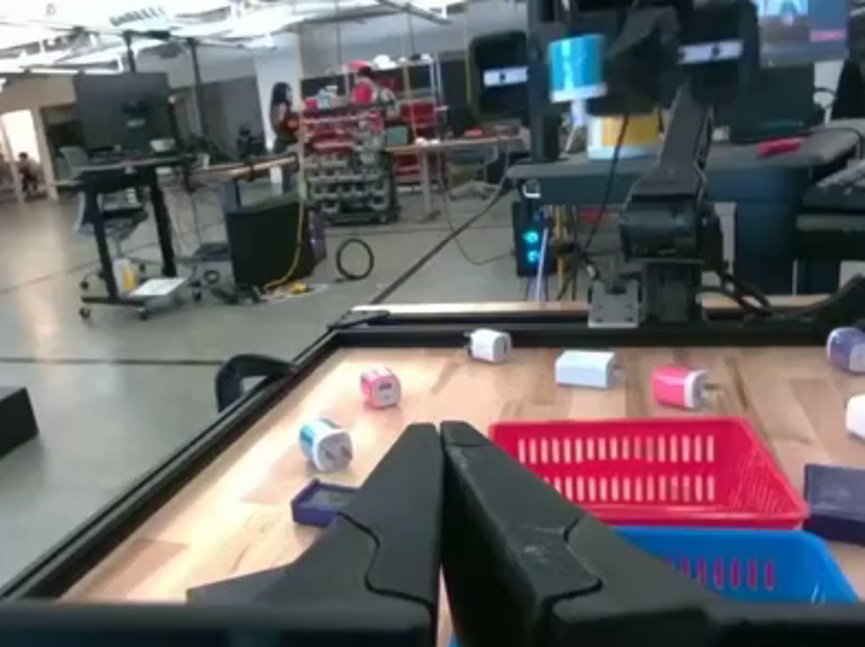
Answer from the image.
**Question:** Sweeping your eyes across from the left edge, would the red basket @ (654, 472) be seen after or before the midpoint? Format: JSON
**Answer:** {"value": "after"}

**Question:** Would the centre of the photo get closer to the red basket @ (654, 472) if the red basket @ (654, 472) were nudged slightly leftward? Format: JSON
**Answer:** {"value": "yes"}

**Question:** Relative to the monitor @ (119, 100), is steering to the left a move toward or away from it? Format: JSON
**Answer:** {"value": "toward"}

